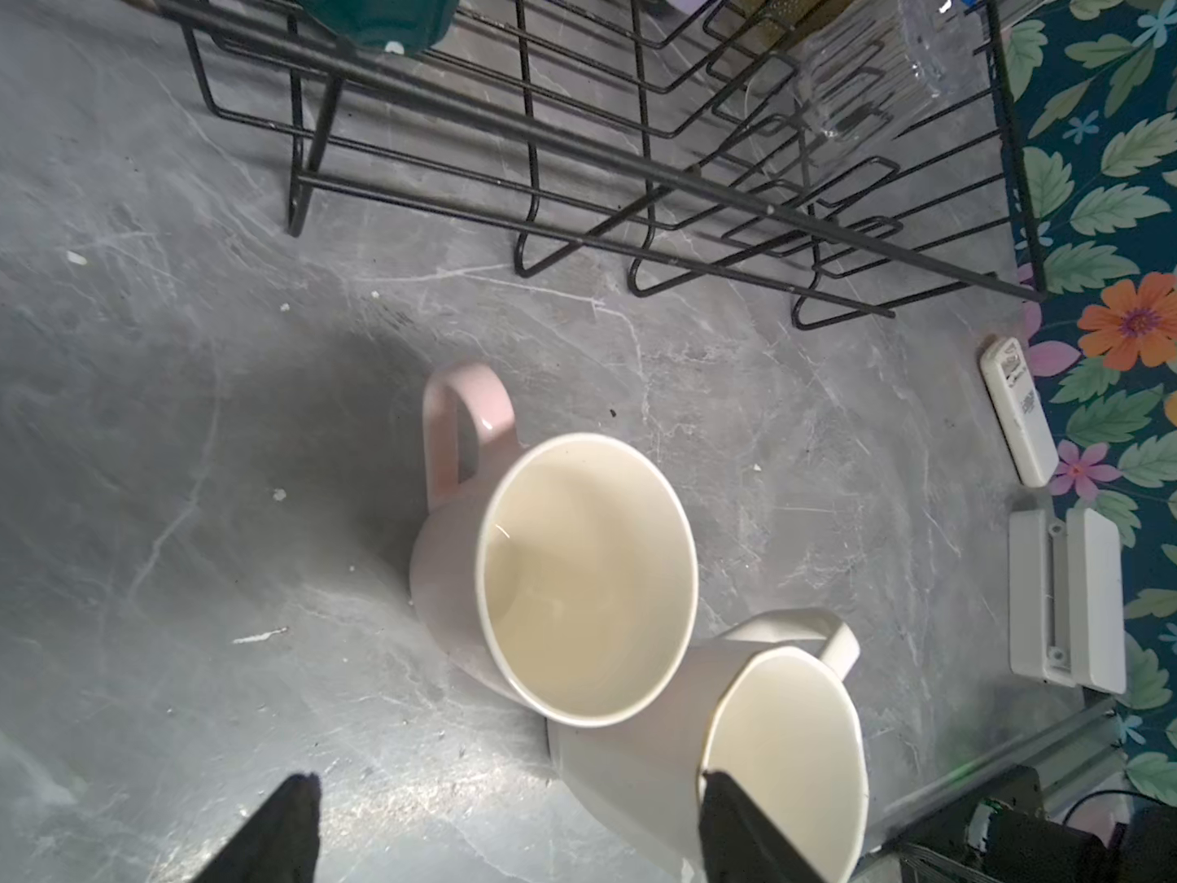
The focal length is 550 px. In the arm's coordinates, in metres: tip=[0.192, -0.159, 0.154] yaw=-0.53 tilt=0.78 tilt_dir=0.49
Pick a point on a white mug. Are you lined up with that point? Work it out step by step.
White mug: pixel (579, 500)
Where the gripper would land if lowered vertically: (338, 690)
Gap right in the picture ~ 0.070 m
Gap up in the picture ~ 0.068 m
Picture right, in the arm's axes = (cos(yaw), sin(yaw)) = (cos(-0.53), sin(-0.53)) = (0.863, -0.506)
Picture up, in the arm's axes = (-sin(yaw), cos(yaw)) = (0.506, 0.863)
Move = gap right * picture right + gap up * picture up = 0.070 * (0.863, -0.506) + 0.068 * (0.506, 0.863) = (0.095, 0.023) m
New position = tip + move = (0.192, -0.159) + (0.095, 0.023) = (0.287, -0.136) m
Length of the move = sqrt(0.095**2 + 0.023**2) = 0.098 m
Lined up (within 0.02 m)? 0.098 >= 0.02, so no
